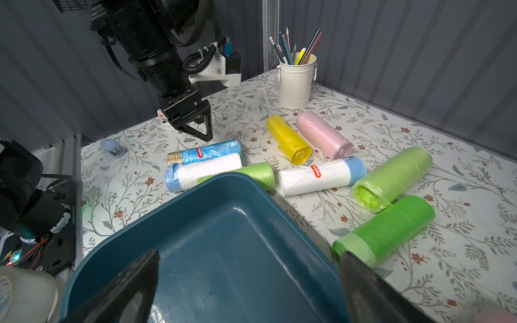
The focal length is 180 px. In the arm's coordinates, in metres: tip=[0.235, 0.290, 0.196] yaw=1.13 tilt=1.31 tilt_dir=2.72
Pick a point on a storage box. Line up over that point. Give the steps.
Storage box: at (223, 181)
Where the gripper would land: below the image
Gap right in the image ~ -0.051 m
Gap up in the image ~ 0.151 m
Image right, in the arm's axes = (cos(yaw), sin(yaw)) = (cos(1.13), sin(1.13)) = (0.427, 0.904)
Image up, in the arm's axes = (-sin(yaw), cos(yaw)) = (-0.904, 0.427)
Move = gap right * image right + gap up * image up = -0.051 * (0.427, 0.904) + 0.151 * (-0.904, 0.427) = (-0.158, 0.018) m
New position = tip + move = (0.235, 0.290) + (-0.158, 0.018) = (0.077, 0.308) m
Distance to move = sqrt((-0.158)**2 + 0.018**2) = 0.159 m
Lined up already (within 0.02 m)? 0.159 >= 0.02, so no
